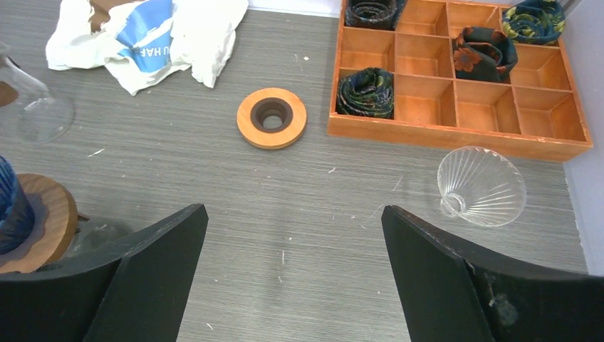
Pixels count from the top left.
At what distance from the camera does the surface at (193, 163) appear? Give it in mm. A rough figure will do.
438 millimeters
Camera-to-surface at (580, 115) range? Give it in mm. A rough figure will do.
417 millimeters
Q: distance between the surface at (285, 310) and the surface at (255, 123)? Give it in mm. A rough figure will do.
249 millimeters
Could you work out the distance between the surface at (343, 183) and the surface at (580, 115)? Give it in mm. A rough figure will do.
337 millimeters
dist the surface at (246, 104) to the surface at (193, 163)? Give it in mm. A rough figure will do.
115 millimeters
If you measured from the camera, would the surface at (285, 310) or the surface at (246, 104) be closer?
the surface at (285, 310)
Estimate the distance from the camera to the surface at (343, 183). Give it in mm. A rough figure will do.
427 millimeters
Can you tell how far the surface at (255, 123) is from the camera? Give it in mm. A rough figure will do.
438 millimeters
